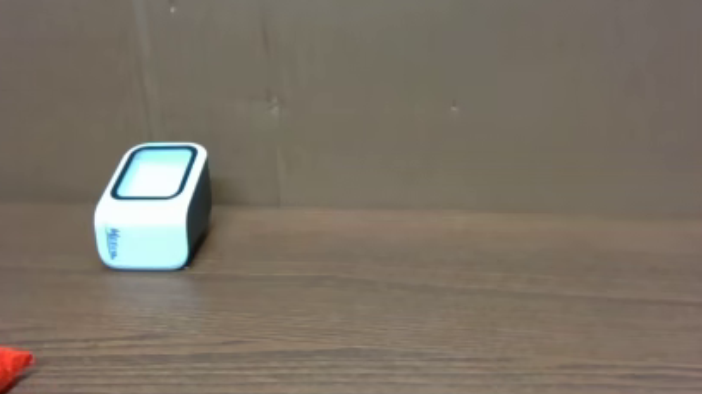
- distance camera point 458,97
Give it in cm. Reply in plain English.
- In this image, the depth of point 458,97 is roughly 59 centimeters.
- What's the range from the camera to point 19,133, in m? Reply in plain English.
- The camera sees point 19,133 at a depth of 0.67 meters.
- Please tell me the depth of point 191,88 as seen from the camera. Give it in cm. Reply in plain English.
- From the lens, point 191,88 is about 62 centimeters away.
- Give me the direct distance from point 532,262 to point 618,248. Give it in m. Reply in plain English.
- The distance of point 532,262 from point 618,248 is about 0.09 meters.
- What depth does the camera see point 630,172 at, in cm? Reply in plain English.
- Point 630,172 has a depth from the camera of 59 centimeters.
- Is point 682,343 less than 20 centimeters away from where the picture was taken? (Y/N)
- N
